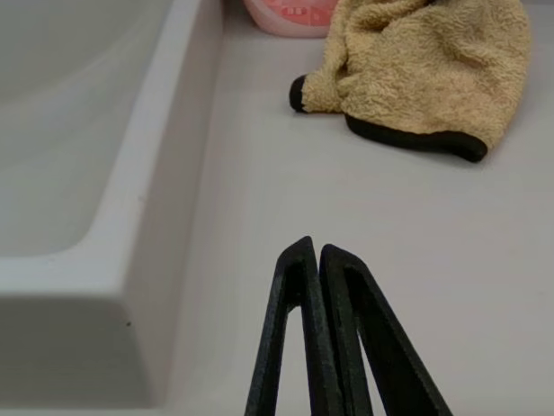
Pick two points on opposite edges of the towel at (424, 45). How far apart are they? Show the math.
Actual span ≈ 11.7 cm
Edge pixels: (332, 21), (526, 73)
Apparent span = √((526 - 332)² + (73 - 21)²) = 201 px
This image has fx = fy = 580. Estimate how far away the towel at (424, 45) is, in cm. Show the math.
Depth = focal length · actual span / apparent span = 580 · 11.7 / 201 = 33.8 cm
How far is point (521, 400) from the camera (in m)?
0.20
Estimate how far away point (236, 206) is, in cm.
27.7
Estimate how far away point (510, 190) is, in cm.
28.6
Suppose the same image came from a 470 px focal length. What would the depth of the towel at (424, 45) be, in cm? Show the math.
Depth = focal length · actual span / apparent span = 470 · 11.7 / 201 = 27.4 cm
